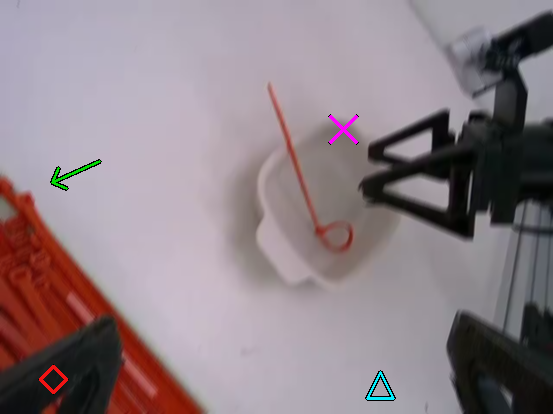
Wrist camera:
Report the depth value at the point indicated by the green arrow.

237 millimeters

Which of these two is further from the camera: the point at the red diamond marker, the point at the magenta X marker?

the point at the magenta X marker

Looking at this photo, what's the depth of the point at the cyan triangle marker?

347 millimeters

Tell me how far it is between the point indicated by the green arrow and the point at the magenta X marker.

287 millimeters

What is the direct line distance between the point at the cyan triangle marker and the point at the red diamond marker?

348 millimeters

